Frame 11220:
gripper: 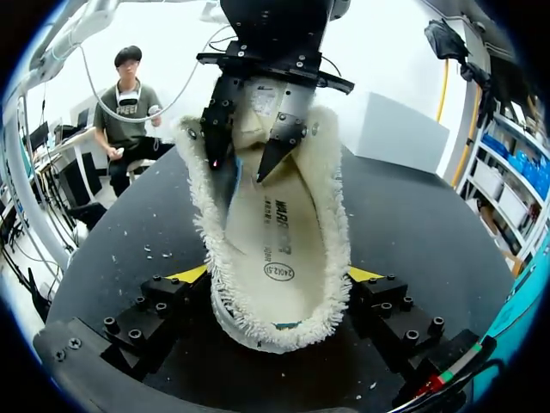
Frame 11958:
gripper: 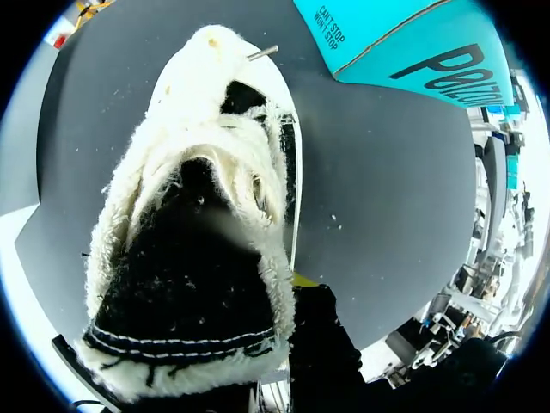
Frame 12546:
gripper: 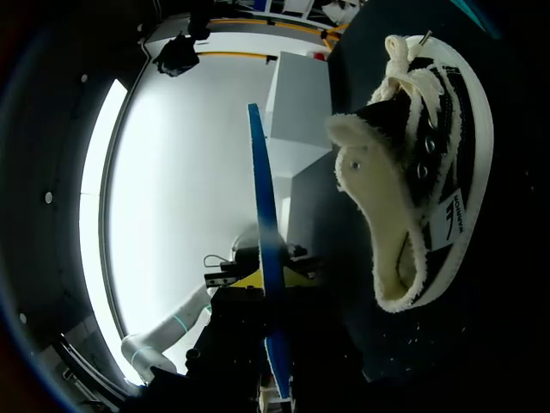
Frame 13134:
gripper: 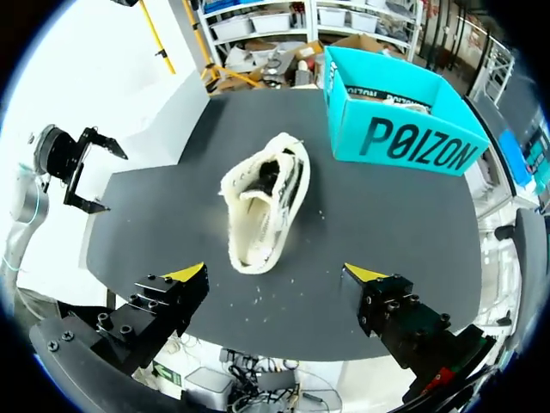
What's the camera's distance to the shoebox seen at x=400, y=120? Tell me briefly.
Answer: Looks like 228 millimeters.
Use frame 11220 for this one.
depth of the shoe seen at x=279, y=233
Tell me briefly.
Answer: Maybe 118 millimeters.
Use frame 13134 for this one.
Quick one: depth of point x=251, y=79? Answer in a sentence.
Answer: It's about 1723 millimeters away.
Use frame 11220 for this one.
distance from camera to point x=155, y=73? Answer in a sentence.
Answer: The depth is 1022 millimeters.
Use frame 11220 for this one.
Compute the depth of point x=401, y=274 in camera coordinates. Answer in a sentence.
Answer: The depth is 124 millimeters.
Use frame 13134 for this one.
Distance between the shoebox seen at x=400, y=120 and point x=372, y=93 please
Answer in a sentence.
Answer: I'd say 288 millimeters.
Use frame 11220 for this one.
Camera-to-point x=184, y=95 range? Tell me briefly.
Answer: About 1201 millimeters from the camera.
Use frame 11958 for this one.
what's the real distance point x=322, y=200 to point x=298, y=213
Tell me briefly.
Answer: About 23 millimeters, straight-line.
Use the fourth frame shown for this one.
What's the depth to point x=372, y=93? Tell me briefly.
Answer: Maybe 419 millimeters.
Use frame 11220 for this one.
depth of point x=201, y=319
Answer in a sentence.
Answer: That's 88 millimeters.
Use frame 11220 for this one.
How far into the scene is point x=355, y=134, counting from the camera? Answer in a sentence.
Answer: The camera is 341 millimeters from point x=355, y=134.
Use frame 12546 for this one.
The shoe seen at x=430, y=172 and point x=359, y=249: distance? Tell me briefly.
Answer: Best guess: 205 millimeters.
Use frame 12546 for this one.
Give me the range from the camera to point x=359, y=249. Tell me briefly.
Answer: Roughly 252 millimeters.
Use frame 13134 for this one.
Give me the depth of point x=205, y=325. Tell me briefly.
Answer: Somewhere near 259 millimeters.
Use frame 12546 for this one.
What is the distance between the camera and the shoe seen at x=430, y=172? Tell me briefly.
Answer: Approximately 71 millimeters.
